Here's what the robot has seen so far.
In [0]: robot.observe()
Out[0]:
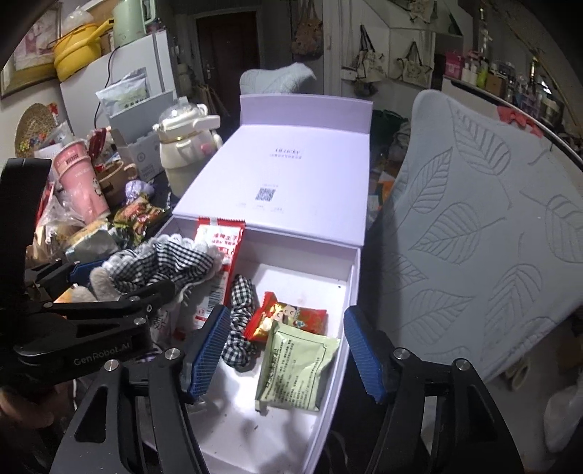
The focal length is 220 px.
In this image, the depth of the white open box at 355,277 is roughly 18.6 centimeters.
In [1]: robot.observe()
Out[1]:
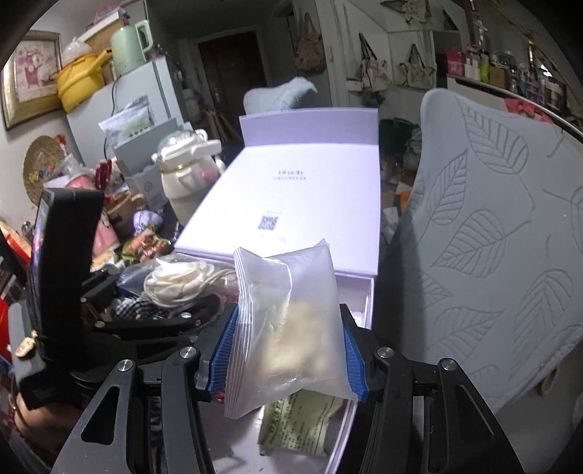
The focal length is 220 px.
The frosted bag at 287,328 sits 10.0 centimeters from the camera.
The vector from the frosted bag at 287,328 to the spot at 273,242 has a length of 12.2 centimeters.
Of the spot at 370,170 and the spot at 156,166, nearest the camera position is the spot at 370,170.
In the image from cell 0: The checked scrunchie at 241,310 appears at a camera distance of 19.2 centimeters.
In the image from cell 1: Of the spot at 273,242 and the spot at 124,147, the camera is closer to the spot at 273,242.
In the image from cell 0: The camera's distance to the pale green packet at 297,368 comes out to 15.8 centimeters.
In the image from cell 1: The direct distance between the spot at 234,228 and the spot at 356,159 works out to 18.2 centimeters.
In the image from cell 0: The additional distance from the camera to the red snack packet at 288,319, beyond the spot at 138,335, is 8.6 centimeters.
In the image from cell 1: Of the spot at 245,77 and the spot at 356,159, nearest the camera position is the spot at 356,159.
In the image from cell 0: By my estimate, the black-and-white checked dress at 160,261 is 16.8 centimeters from the camera.
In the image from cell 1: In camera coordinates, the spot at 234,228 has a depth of 23.7 centimeters.
